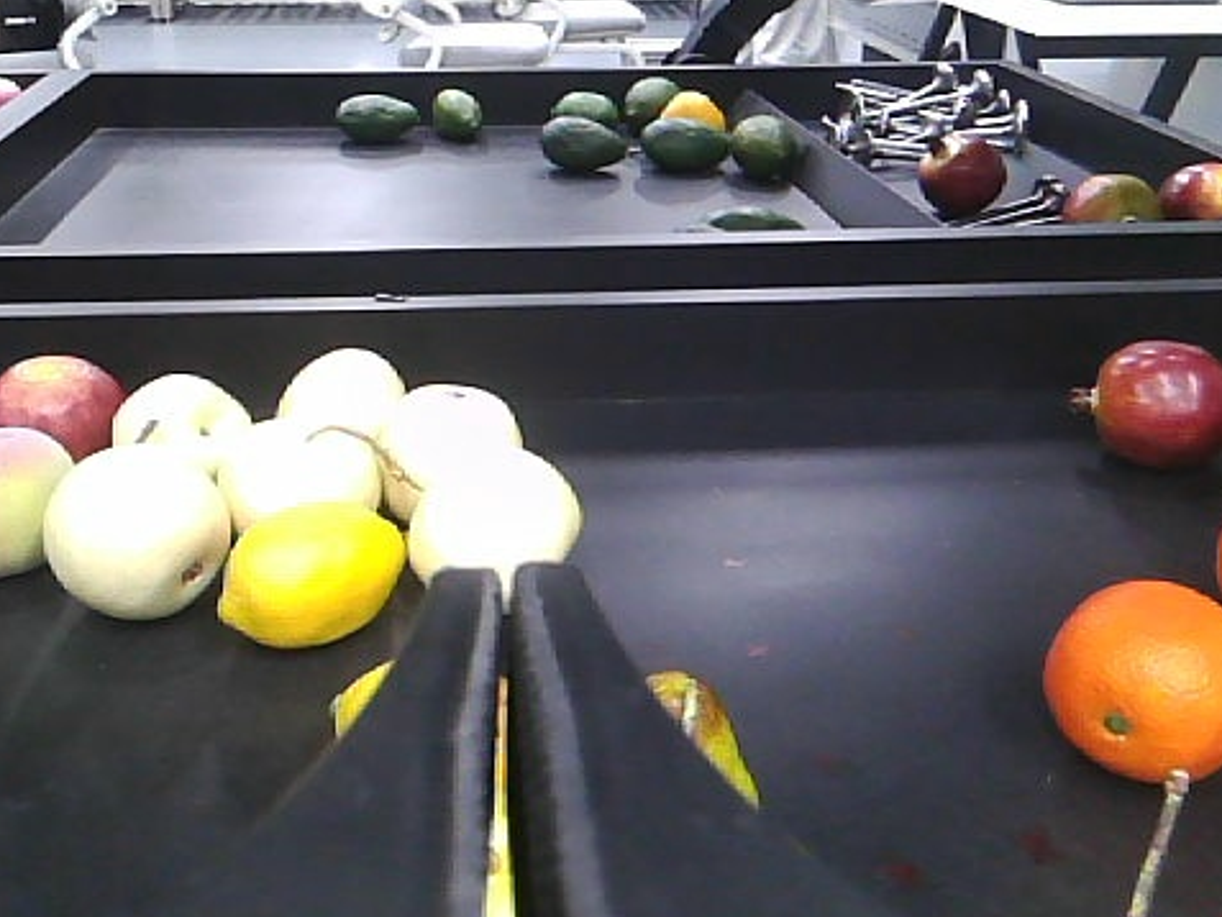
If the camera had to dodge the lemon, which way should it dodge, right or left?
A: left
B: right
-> B
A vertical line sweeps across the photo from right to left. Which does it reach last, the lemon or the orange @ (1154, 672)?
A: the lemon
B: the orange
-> A
